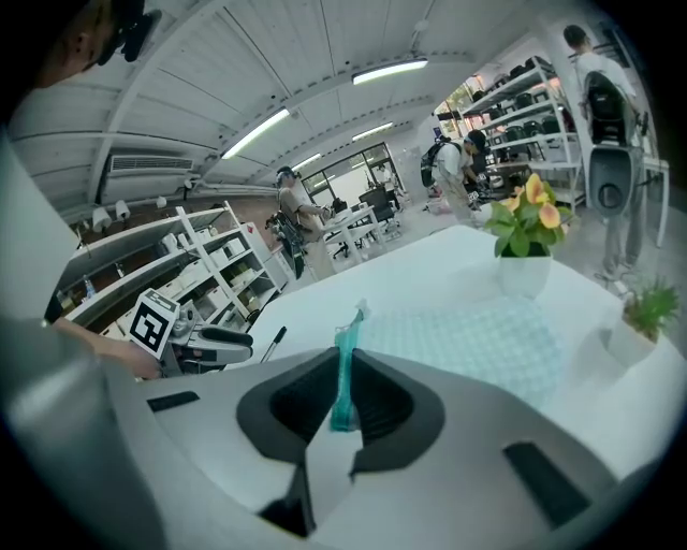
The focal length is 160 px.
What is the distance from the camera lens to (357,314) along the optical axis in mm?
306

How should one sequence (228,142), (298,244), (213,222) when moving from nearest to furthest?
1. (298,244)
2. (228,142)
3. (213,222)

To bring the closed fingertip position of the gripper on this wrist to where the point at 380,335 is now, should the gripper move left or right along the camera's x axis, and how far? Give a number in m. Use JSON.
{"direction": "right", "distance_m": 0.061}

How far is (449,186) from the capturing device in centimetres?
160.6

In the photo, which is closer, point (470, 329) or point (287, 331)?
point (470, 329)

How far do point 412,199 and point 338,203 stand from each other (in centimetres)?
344.2

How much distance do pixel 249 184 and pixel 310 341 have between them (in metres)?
5.134

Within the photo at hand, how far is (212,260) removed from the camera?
1814 millimetres

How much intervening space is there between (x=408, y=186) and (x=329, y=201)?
2766 mm

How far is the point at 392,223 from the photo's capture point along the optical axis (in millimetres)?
3516

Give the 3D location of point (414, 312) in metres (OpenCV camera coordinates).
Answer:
(0.113, 0.066, 0.247)

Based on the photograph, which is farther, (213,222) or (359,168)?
(359,168)

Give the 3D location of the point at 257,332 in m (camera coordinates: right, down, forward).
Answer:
(-0.247, 0.172, 0.406)

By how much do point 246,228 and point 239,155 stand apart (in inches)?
63.01

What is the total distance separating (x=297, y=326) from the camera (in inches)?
14.03

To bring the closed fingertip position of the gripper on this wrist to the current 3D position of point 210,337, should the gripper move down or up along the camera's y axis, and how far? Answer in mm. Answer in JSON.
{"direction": "down", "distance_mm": 60}

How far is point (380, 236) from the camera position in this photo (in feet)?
6.624

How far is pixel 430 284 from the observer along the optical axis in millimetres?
285

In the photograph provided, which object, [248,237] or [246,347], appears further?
[248,237]

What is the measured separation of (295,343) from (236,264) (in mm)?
2902

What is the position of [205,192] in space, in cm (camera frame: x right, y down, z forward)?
(-263.6, -148.0, 231.8)

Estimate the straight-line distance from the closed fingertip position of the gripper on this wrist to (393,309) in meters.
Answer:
0.192

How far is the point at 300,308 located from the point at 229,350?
0.241 metres

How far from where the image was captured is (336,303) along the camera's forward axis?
37.4cm

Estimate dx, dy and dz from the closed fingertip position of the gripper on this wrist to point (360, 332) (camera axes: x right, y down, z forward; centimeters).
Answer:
(3.2, 5.0, 15.6)

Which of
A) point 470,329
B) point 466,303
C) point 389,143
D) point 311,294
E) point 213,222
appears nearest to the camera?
point 470,329

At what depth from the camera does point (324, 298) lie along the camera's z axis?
423mm
